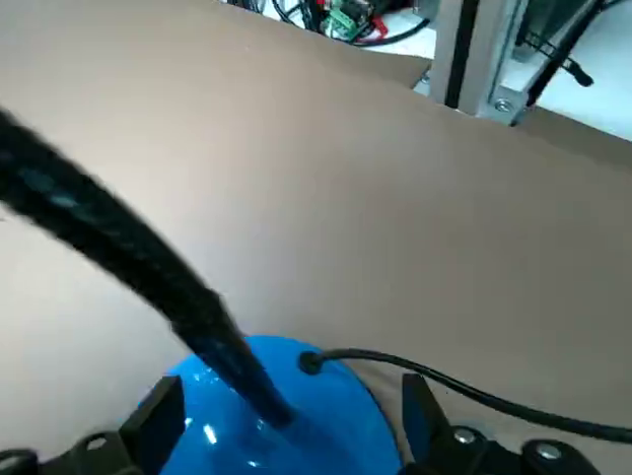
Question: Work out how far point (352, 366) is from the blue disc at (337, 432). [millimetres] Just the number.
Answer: 40

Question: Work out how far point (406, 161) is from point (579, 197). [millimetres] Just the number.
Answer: 104

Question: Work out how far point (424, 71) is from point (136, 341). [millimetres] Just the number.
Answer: 271

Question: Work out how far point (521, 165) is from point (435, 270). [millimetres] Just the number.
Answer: 93

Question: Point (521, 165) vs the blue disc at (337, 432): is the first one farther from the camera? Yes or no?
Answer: Yes.

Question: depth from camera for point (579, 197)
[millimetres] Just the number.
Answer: 229

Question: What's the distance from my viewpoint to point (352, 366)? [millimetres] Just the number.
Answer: 199

